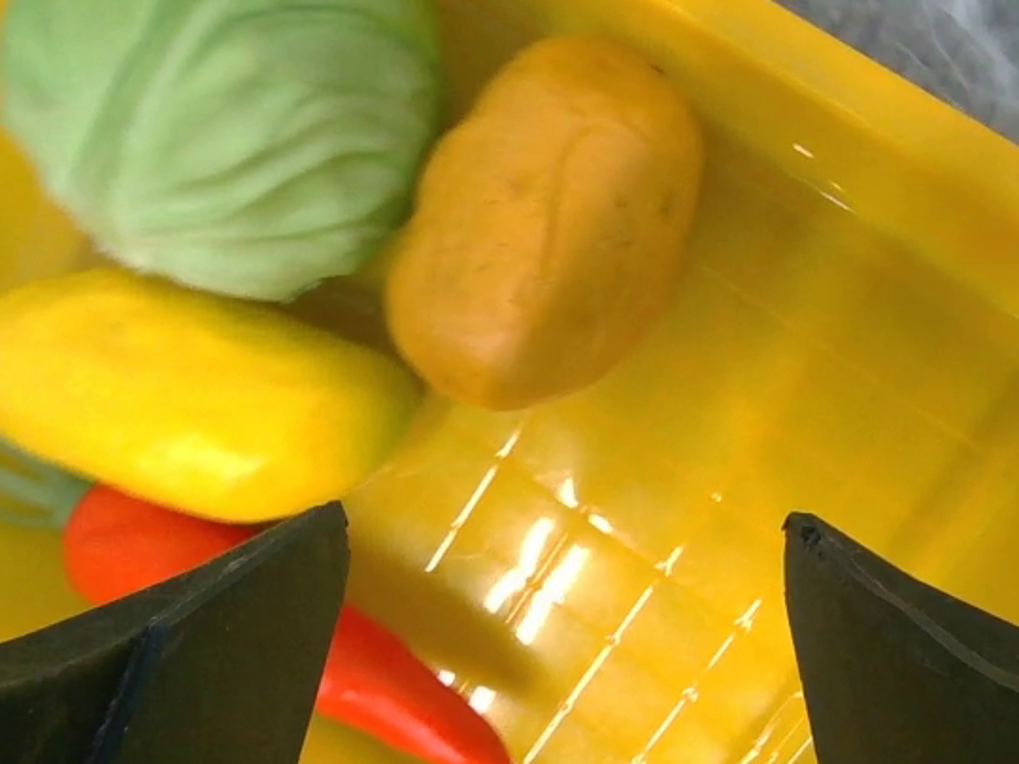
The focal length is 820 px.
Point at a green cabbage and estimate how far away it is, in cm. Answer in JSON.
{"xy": [225, 97], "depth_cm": 16.0}
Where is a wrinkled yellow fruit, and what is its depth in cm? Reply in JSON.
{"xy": [157, 383], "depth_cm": 20.0}
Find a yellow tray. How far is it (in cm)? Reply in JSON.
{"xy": [952, 365], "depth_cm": 21.0}
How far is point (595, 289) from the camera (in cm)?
17.6
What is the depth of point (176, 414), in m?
0.199
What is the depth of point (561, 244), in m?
0.171
